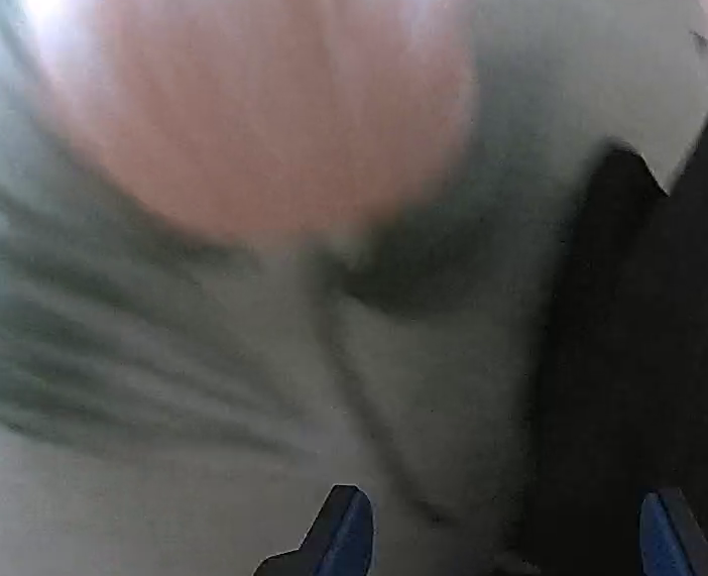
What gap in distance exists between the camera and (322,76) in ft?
0.562

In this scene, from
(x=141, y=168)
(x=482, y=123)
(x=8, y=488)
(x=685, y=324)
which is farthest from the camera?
(x=482, y=123)

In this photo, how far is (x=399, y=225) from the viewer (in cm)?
18.6

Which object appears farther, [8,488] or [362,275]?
[362,275]

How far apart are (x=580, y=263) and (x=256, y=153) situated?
0.136 m

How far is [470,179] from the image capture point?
0.204 meters

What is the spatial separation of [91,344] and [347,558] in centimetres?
7.4

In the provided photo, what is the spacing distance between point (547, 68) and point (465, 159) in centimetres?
6.8

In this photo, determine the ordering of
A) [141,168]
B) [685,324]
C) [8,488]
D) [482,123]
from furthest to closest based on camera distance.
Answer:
1. [482,123]
2. [685,324]
3. [141,168]
4. [8,488]

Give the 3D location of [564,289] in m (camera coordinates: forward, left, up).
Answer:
(0.228, -0.080, 0.000)

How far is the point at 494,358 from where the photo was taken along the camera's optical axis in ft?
0.677

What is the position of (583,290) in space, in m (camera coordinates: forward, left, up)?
(0.224, -0.086, 0.000)

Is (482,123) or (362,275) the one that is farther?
(482,123)

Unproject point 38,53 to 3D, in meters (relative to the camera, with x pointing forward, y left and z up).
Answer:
(0.125, 0.076, 0.054)

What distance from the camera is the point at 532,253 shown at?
22.3 cm

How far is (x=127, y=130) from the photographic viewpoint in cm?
13.8

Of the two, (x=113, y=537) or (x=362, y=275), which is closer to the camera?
(x=113, y=537)

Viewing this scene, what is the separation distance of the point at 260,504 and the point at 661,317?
0.130 metres

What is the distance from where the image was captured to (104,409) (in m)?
0.132

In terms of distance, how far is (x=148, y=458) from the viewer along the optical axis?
5.39 inches

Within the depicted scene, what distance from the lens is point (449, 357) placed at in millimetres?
194

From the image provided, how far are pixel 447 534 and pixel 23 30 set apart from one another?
0.187 metres
